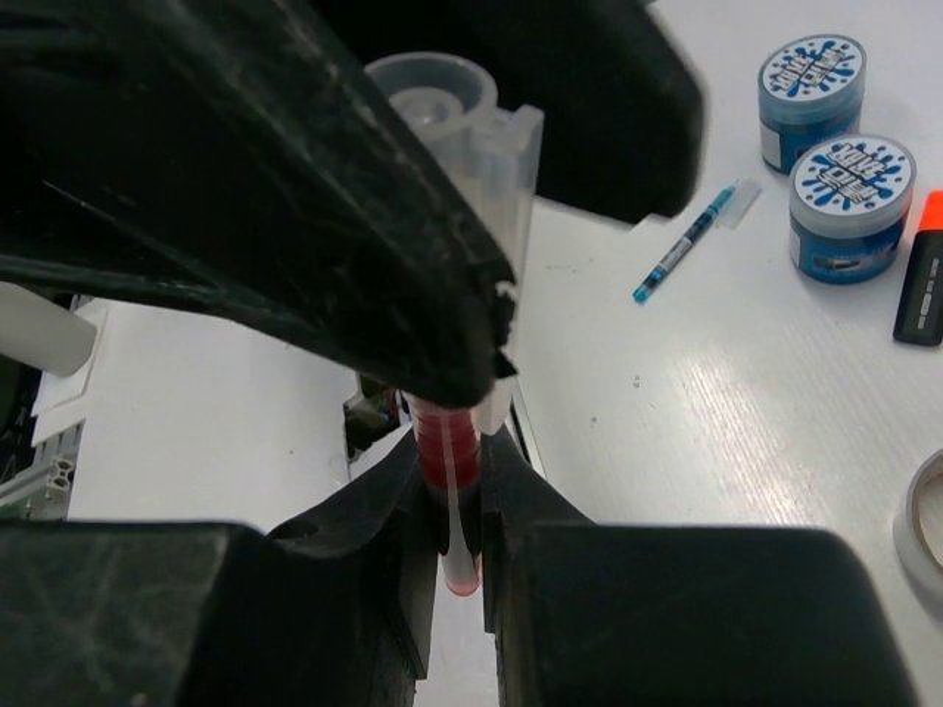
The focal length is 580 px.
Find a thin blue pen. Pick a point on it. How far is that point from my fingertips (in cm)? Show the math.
Where the fingertips would meet: at (461, 423), depth ≈ 14.9 cm
Thin blue pen: at (718, 205), depth ≈ 44.0 cm
Ahead = object depth - fingertip depth = 44.0 - 14.9 = 29.1 cm
Right of the fingertips ≈ 18.5 cm
Down from the fingertips ≈ -12.9 cm
Total distance = sqrt(ahead^2 + right^2 + down^2) = sqrt(29.1^2 + 18.5^2 + (-12.9)^2) = 36.8 cm
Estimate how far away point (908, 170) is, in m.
0.321
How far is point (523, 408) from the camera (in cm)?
43.8
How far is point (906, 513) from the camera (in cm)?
27.3
